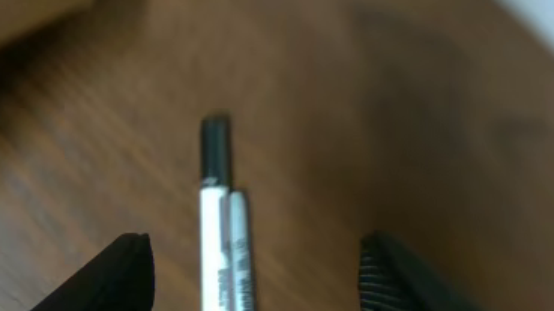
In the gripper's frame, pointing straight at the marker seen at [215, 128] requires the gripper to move down.
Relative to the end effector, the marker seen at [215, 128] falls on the left.
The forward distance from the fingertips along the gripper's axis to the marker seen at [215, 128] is 168 mm.
